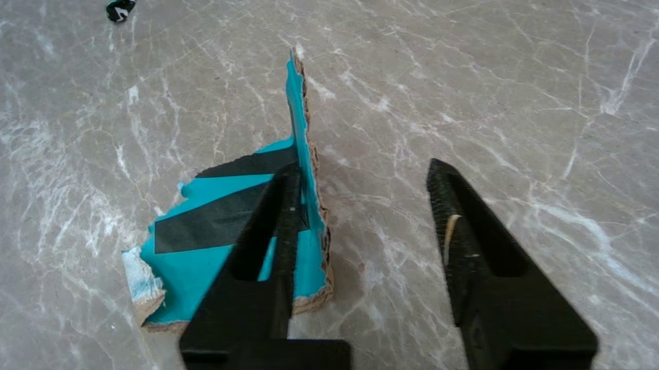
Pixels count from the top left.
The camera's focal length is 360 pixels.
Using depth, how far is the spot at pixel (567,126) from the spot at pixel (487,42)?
7.3 cm
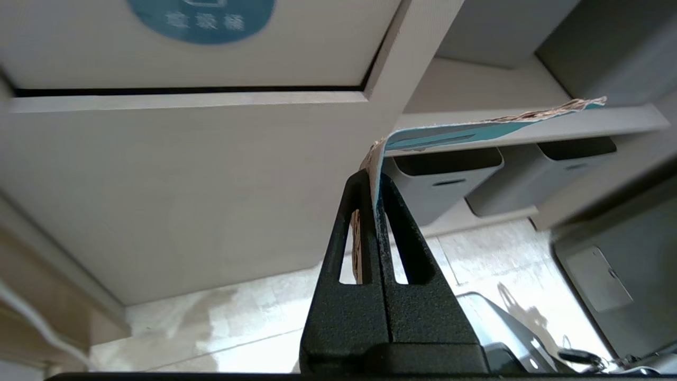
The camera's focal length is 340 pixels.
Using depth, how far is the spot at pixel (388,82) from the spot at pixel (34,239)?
42.8 cm
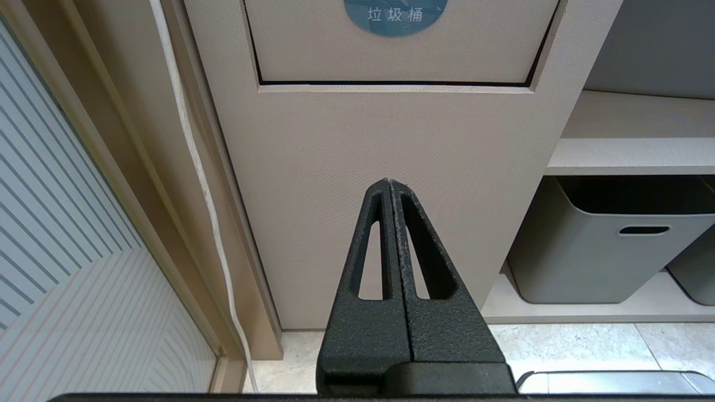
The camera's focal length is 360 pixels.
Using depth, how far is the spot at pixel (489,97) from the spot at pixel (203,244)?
40.7 cm
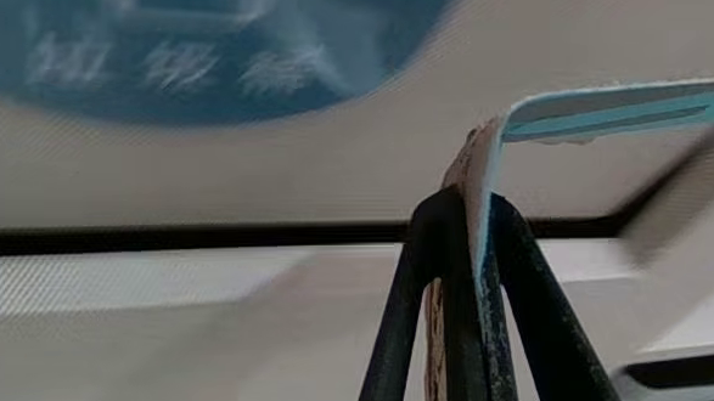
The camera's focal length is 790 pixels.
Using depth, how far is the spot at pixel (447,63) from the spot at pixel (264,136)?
4.3 cm
